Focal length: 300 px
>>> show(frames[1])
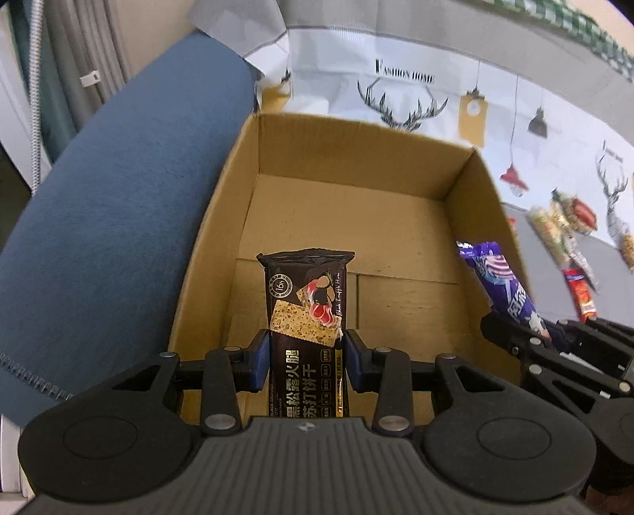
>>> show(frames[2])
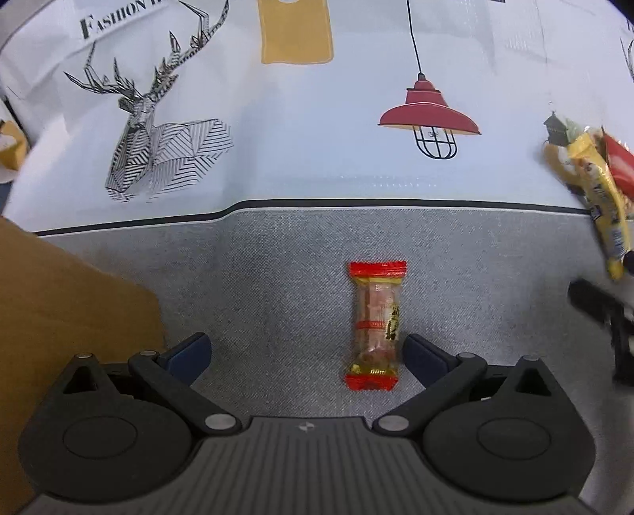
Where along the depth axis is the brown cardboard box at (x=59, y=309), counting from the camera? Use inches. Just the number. 3.5
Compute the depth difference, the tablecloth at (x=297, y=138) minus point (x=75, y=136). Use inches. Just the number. -2.0
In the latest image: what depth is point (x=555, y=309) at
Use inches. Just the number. 5.5
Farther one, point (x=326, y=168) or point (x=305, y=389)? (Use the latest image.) point (x=326, y=168)
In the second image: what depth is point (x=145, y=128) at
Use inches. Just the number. 8.3
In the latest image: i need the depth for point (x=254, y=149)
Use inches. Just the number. 7.4
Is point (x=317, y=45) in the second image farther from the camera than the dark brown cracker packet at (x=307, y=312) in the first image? Yes.
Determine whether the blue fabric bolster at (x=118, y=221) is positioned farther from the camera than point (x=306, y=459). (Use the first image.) Yes.
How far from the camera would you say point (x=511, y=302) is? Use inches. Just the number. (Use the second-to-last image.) 5.9
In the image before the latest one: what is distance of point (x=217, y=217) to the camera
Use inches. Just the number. 9.5
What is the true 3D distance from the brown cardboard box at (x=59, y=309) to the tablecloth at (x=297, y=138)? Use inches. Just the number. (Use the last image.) 6.8
